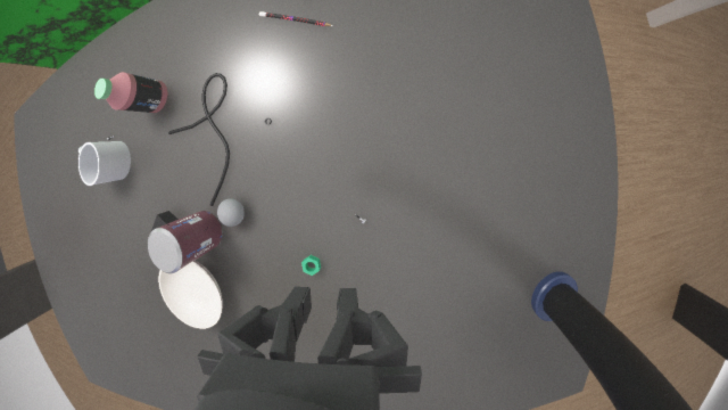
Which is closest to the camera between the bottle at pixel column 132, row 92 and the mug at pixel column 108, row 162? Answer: It looks like the bottle is nearer.
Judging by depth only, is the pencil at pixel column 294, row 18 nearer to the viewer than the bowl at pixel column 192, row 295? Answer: Yes
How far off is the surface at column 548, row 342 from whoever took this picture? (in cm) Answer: It's 45.8 centimetres away.
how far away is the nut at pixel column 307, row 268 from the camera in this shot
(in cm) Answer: It's 44.9 centimetres away.
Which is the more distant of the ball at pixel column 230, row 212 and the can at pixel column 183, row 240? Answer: The ball is farther.
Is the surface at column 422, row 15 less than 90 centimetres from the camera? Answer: Yes
